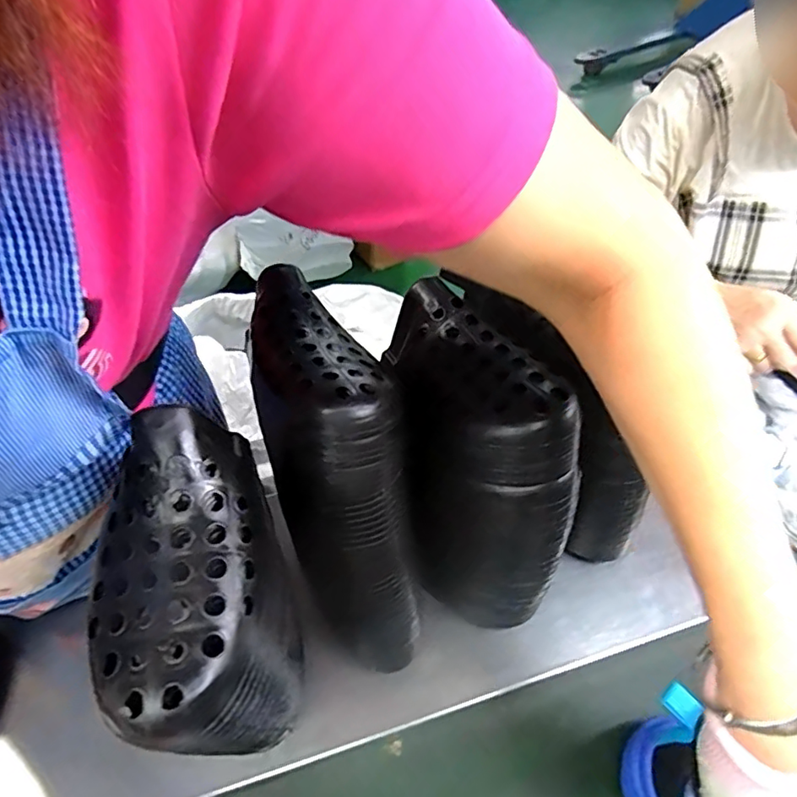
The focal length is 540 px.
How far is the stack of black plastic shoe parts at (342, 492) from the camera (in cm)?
36.4
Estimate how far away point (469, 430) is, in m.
0.374
